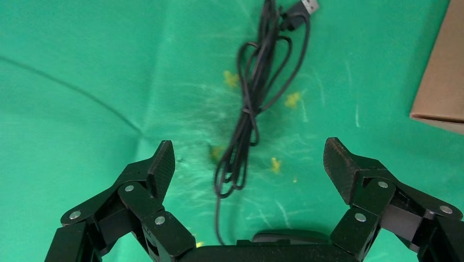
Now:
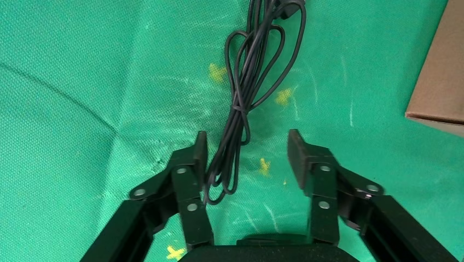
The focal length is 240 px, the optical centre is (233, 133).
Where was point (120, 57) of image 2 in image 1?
[146, 66]
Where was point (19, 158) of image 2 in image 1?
[59, 157]
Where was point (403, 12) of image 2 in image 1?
[404, 19]
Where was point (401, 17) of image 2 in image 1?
[402, 23]
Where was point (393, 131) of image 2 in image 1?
[398, 131]
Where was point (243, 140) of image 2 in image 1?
[252, 141]
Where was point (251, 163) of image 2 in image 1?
[264, 162]
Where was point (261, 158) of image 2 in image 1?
[273, 157]
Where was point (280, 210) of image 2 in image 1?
[292, 207]
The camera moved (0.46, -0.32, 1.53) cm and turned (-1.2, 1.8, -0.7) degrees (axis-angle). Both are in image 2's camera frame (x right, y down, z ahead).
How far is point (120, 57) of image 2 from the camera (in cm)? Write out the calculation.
Match in image 1: (146, 66)
Lens distortion: small
Corrected for the turn = (146, 66) rotated by (1.2, -1.8, 0.7) degrees = (138, 59)
Disparity in x = 138 - 120 = 18 px
Pixels from centre = 138 - 233 = -95 px
Depth = (focal length × move right - pixels from centre × move ahead) / disparity = (240 × 0.46 - (-95) × 1.53) / 18 = (110.4 - (-145.35)) / 18 = 255.75 / 18 = 14.2 cm
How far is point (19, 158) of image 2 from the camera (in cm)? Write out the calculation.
Match in image 1: (59, 157)
Lens distortion: small
Corrected for the turn = (59, 157) rotated by (1.2, -1.8, 0.7) degrees = (47, 150)
Disparity in x = 47 - 19 = 28 px
Pixels from centre = 47 - 233 = -186 px
Depth = (focal length × move right - pixels from centre × move ahead) / disparity = (240 × 0.46 - (-186) × 1.53) / 28 = (110.4 - (-284.58)) / 28 = 394.98 / 28 = 14.1 cm
